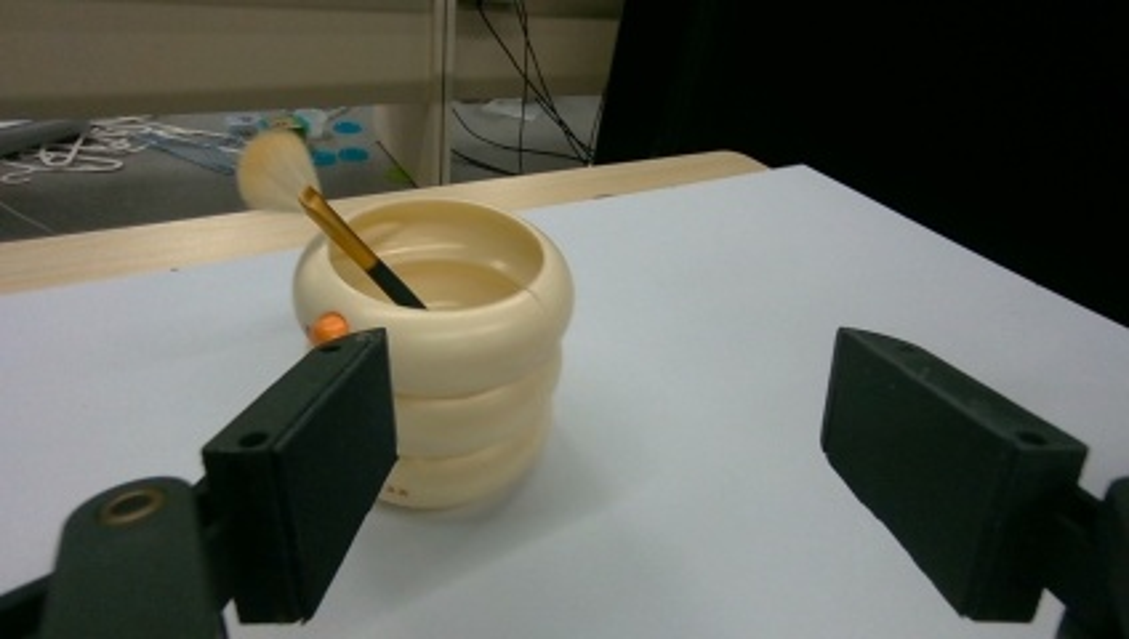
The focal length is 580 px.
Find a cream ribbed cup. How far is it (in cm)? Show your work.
Location: (480, 264)
Endpoints: (391, 204), (518, 477)
Apparent span = sqrt((518 - 391)^2 + (477 - 204)^2) = 301 px
Real span ≈ 12.6 cm
Depth = focal length * real span / apparent span = 580 * 12.6 / 301 = 24.3 cm
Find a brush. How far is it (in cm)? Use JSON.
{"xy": [275, 177], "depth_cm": 18.6}
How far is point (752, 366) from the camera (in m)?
0.345
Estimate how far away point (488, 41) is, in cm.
155.8
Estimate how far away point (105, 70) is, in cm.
121.2
